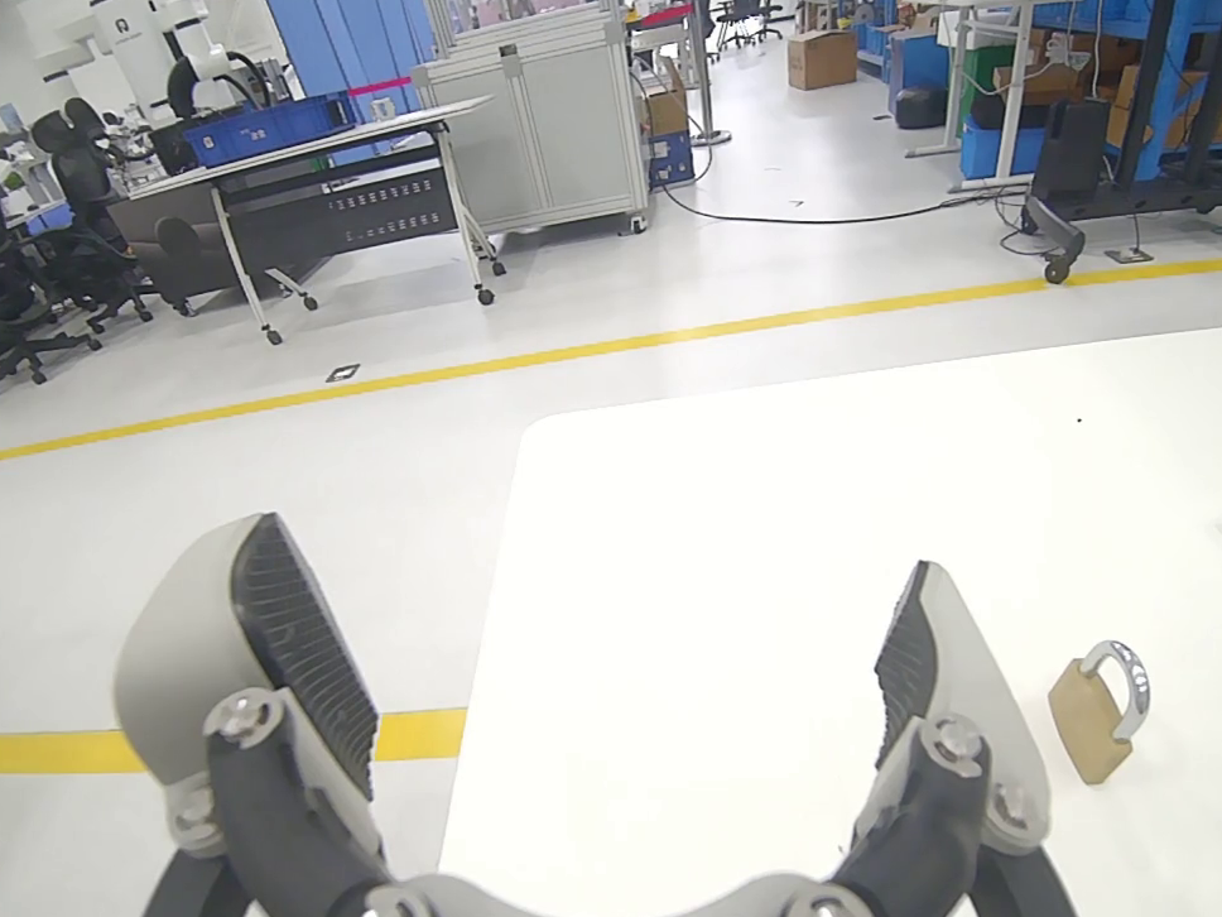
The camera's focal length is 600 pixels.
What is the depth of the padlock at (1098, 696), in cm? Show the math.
True size ≈ 4.3 cm
Edge pixels: (1079, 658), (1128, 755)
Size in pixels = √((1128 - 1079)² + (755 - 658)²) = 109 px
Depth = focal length × true size / size in pixels = 600 × 4.3 / 109 = 23.7 cm
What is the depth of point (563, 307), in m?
2.526
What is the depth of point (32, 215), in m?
3.344
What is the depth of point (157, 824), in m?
1.160
